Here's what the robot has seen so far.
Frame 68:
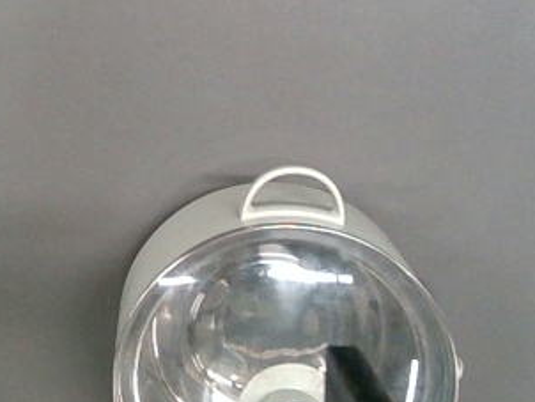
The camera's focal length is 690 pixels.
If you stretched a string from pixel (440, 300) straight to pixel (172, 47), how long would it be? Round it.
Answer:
13 inches.
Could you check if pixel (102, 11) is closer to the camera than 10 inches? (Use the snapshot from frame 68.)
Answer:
No.
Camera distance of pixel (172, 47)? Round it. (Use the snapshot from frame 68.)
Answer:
22 inches.
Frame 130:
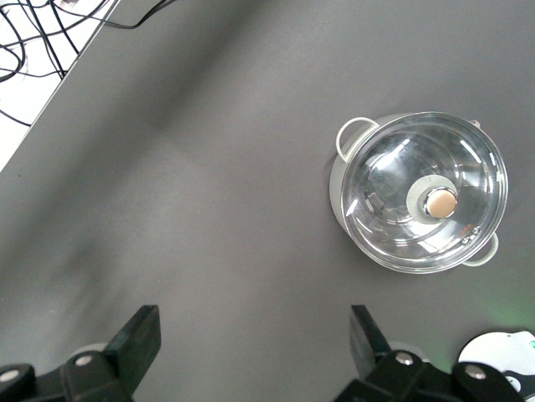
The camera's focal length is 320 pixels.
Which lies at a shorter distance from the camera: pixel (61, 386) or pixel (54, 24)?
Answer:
Pixel (61, 386).
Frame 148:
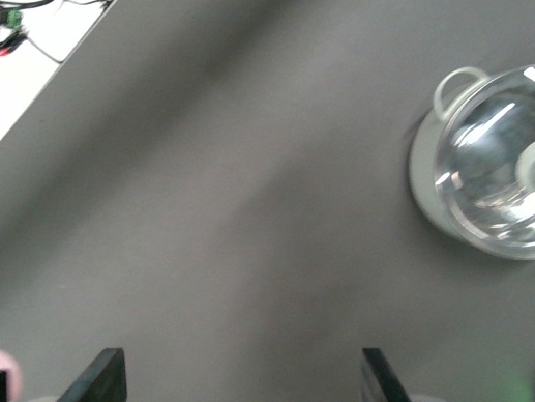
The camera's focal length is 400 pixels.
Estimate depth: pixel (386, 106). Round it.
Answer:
25 inches.
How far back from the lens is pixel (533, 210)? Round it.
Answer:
22 inches.
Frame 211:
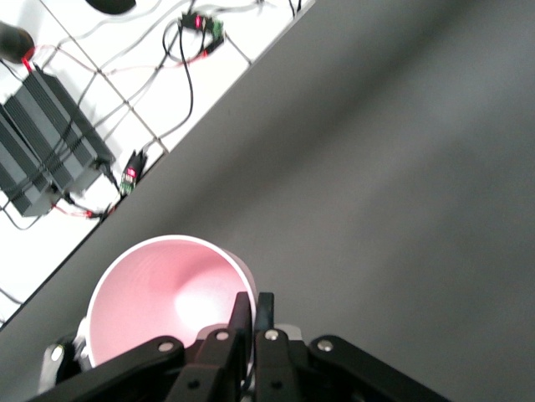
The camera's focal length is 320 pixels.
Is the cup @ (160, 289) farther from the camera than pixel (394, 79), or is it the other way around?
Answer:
Pixel (394, 79).
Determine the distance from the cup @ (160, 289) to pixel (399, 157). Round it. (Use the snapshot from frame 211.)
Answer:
19 inches.
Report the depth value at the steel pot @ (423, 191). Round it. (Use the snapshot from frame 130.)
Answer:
17 inches.
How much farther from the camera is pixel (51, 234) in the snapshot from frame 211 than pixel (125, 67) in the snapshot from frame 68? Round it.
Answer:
7 inches.
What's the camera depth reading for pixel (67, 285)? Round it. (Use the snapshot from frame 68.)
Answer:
24 inches.
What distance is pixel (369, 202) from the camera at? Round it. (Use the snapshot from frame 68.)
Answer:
24 inches.
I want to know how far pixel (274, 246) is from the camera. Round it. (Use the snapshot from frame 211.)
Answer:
24 inches.
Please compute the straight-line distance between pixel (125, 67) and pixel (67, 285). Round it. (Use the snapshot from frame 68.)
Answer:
8 inches.
